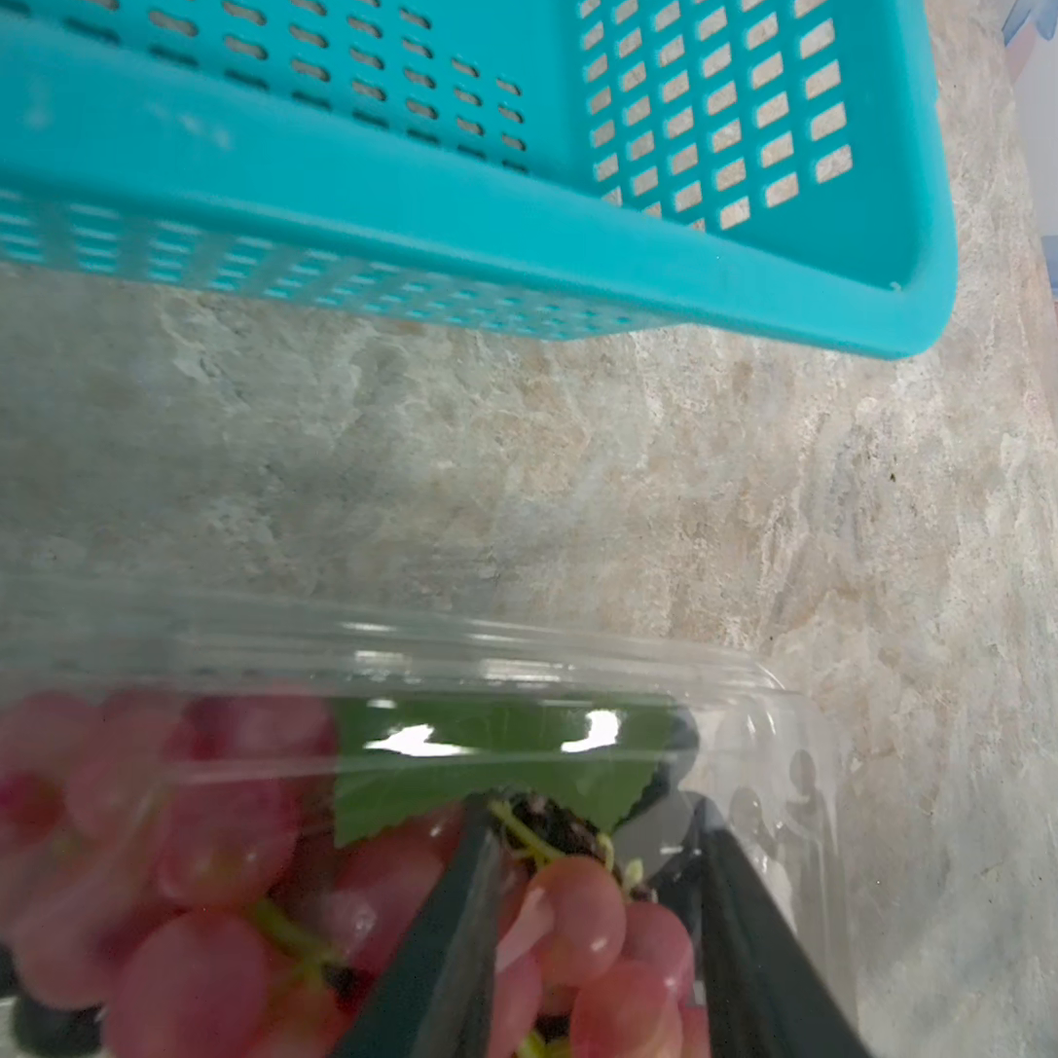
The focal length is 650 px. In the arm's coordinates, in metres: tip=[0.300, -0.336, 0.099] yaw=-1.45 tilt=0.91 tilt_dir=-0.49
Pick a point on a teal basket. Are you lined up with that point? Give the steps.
Teal basket: at (560, 115)
Spot straight below the gripper: (399, 772)
Offset right in the image ≈ 0.037 m
Offset up in the image ≈ 0.189 m
Image right, in the arm's axes = (cos(yaw), sin(yaw)) = (cos(-1.45), sin(-1.45)) = (0.121, -0.993)
Image up, in the arm's axes = (-sin(yaw), cos(yaw)) = (0.993, 0.121)
Move = offset right × image right + offset up × image up = 0.037 × (0.121, -0.993) + 0.189 × (0.993, 0.121) = (0.192, -0.014) m
Goal = tip + move = (0.300, -0.336) + (0.192, -0.014) = (0.492, -0.350) m
Length of the move = √(0.192² + (-0.014)²) = 0.193 m
Lined up (within 0.02 m)? 0.193 ≥ 0.02, so no
